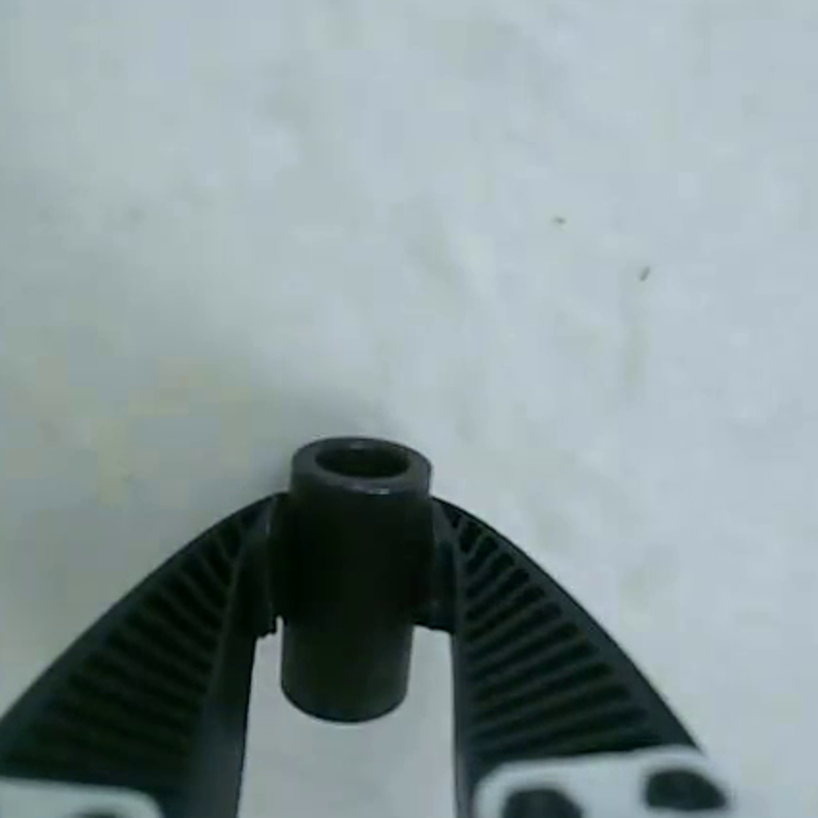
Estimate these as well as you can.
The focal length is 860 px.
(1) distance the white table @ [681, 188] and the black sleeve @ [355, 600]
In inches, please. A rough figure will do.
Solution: ~3 inches
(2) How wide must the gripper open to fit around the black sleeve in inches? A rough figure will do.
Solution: ~1 inch
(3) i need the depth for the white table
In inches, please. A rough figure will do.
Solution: ~5 inches
